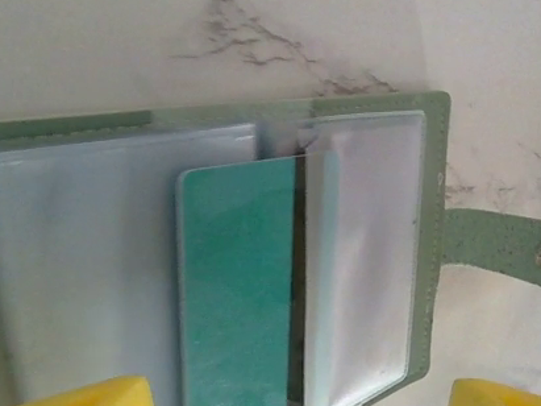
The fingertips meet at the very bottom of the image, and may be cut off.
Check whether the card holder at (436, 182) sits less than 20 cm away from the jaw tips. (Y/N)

Y

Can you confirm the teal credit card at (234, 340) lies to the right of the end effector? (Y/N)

N

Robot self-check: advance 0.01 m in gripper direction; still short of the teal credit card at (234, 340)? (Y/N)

Y

